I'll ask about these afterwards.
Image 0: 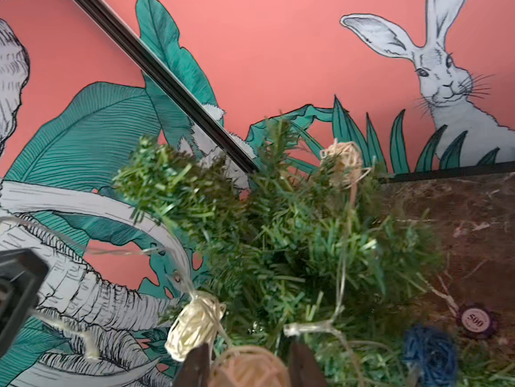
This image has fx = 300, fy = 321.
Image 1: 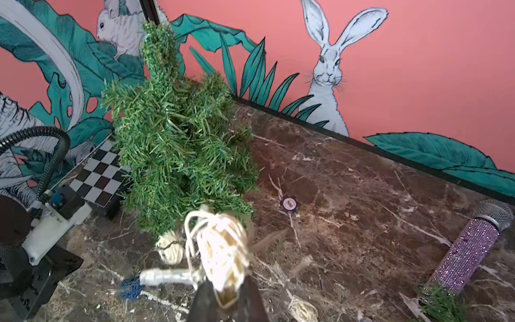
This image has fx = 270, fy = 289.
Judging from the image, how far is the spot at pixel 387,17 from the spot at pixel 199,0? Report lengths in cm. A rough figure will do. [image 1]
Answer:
44
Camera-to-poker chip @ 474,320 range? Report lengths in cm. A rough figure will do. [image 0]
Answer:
36
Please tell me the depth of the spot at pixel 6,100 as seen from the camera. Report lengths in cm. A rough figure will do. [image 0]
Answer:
57
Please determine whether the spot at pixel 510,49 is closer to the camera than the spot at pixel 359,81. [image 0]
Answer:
yes
